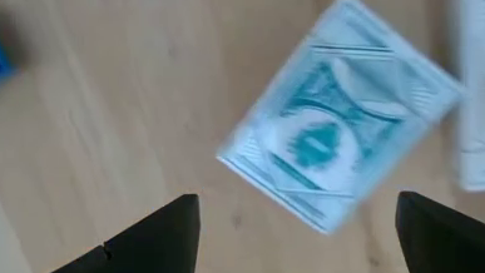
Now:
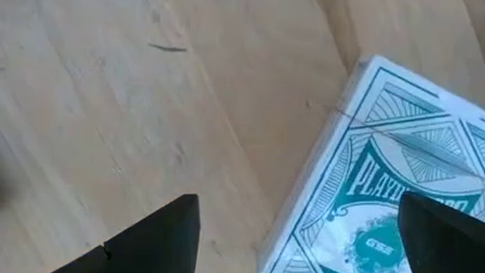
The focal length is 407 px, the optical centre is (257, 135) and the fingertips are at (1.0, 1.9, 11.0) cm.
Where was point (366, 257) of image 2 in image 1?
[304, 151]
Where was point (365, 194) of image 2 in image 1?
[314, 101]
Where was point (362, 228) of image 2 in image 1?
[305, 127]
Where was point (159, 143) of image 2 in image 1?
[158, 38]
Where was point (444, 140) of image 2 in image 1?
[383, 70]
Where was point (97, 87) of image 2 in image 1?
out of view
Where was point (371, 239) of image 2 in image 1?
[310, 137]
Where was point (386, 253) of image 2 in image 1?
[321, 150]
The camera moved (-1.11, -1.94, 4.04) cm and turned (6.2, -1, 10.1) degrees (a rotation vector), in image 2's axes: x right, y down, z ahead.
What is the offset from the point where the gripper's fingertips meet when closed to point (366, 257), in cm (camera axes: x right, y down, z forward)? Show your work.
In image 1: (304, 151)
Lens distortion: small
Without the rotation = (304, 151) rotated by (-6.2, 1, -10.1) degrees = (318, 186)
Shift in y = 186 - 257 = -71 px
Pixels from centre = 186 - 135 = 51 px
Depth = (focal length * move down - pixels from centre * move ahead) / shift = (407 * (-1.94) - 51 * 4.04) / (-71) = (-789.58 - 206.04) / (-71) = -995.62 / (-71) = 14.0 cm
Right of the camera = (x - centre x) * depth / focal length = (366 - 257) * 14.0 / 407 = 3.7 cm
Down from the camera = (y - centre y) * depth / focal length = (257 - 135) * 14.0 / 407 = 4.2 cm
From the fingertips = (right, down, depth) - fingertips = (3.7, 4.2, 14.0) - (1.0, 1.9, 11.0) = (2.7, 2.3, 3.0) cm
Would closing now pinch that exact spot? no
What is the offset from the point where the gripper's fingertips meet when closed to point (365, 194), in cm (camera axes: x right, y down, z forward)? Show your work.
In image 1: (314, 101)
Lens distortion: small
Without the rotation = (314, 101) rotated by (-6.2, 1, -10.1) degrees = (318, 135)
Shift in y = 135 - 194 = -59 px
Pixels from centre = 135 - 135 = 0 px
Depth = (focal length * move down - pixels from centre * move ahead) / shift = (407 * (-1.94) - 0 * 4.04) / (-59) = (-789.58 - 0) / (-59) = -789.58 / (-59) = 13.4 cm
Right of the camera = (x - centre x) * depth / focal length = (365 - 257) * 13.4 / 407 = 3.6 cm
Down from the camera = (y - centre y) * depth / focal length = (194 - 135) * 13.4 / 407 = 1.9 cm
From the fingertips = (right, down, depth) - fingertips = (3.6, 1.9, 13.4) - (1.0, 1.9, 11.0) = (2.6, 0.0, 2.4) cm
Would closing now pinch that exact spot? no
